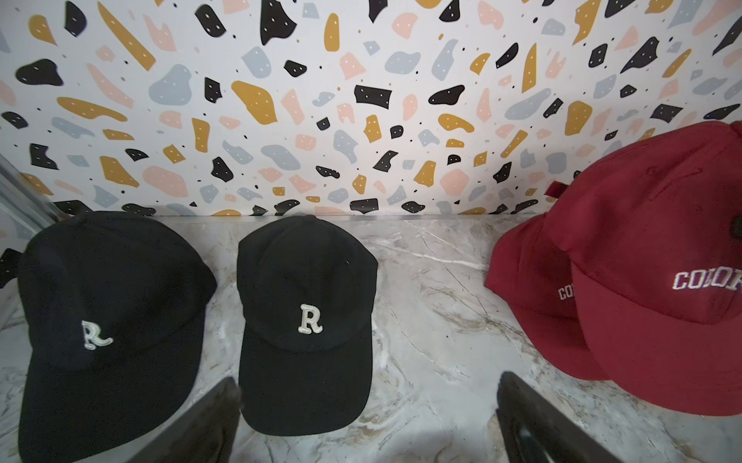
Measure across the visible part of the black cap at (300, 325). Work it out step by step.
Actual size ≈ 16.1 cm
Opposite edges: (245, 325), (370, 325)
Apparent size = 370 − 245 = 125 px
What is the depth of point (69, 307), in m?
0.26
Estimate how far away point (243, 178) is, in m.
0.43
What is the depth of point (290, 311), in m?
0.30
